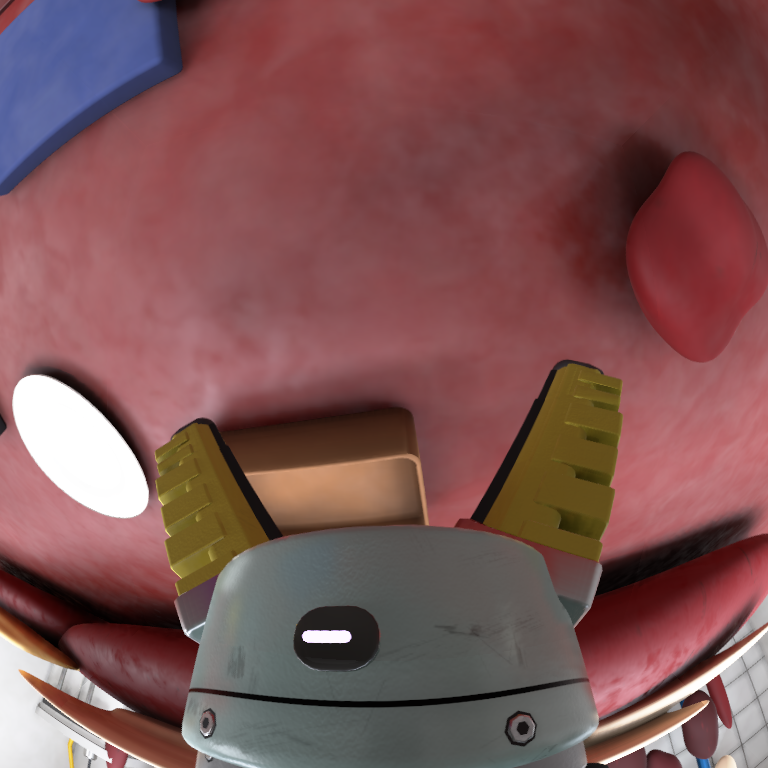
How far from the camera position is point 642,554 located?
0.41 meters

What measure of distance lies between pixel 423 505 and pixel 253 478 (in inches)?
5.48

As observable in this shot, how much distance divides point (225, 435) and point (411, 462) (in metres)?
0.14

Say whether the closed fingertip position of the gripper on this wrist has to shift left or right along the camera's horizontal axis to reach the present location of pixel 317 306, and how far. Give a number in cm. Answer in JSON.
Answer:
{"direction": "left", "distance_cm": 3.8}

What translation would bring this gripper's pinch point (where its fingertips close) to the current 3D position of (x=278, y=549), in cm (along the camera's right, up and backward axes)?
(-1.4, -0.8, 7.4)

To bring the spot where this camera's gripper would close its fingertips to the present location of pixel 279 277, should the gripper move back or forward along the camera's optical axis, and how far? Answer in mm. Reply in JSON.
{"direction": "forward", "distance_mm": 70}

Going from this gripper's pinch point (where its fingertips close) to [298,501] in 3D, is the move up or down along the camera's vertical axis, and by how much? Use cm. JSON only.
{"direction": "down", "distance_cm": 8.4}

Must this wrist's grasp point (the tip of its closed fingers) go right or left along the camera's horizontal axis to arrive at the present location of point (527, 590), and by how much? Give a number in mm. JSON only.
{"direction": "right", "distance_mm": 20}

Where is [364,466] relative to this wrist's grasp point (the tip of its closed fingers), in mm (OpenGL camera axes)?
(-14, -47, -142)

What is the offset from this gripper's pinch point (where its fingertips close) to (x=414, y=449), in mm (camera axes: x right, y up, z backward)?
(18, -23, -81)

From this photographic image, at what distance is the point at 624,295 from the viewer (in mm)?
196

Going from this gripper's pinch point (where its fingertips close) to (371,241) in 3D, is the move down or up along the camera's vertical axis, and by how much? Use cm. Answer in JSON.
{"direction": "up", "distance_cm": 9.1}

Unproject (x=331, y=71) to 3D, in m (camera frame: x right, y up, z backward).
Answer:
(-0.027, 0.159, -0.128)

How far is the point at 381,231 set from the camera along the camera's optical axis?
0.18 m

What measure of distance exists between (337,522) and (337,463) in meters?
0.13

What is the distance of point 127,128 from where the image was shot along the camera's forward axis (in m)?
0.13

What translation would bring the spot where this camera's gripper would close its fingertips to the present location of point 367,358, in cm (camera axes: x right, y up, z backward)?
(-1.0, 3.0, -9.9)

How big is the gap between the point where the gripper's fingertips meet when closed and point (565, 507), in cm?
7.0

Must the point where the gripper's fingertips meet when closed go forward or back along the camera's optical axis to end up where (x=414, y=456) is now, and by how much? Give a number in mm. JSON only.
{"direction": "forward", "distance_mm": 77}

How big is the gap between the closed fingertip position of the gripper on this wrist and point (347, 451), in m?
0.09
